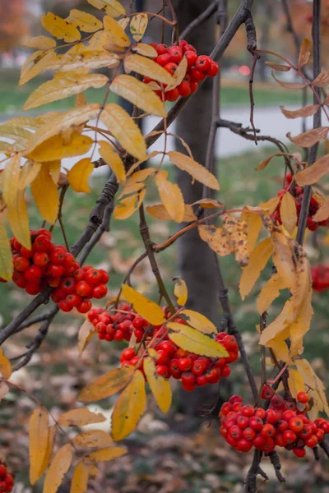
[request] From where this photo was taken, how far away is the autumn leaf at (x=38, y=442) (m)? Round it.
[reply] approximately 0.49 metres
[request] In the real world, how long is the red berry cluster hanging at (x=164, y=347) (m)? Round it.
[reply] approximately 0.09 metres
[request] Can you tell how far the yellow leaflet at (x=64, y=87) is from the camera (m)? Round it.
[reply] approximately 0.46 metres
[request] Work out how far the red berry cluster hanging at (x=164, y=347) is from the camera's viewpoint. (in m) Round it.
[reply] approximately 0.51 metres
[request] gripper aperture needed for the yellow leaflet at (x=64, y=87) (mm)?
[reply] approximately 13 millimetres
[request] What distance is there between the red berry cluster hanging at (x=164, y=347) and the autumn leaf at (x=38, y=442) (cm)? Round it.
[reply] approximately 9 centimetres
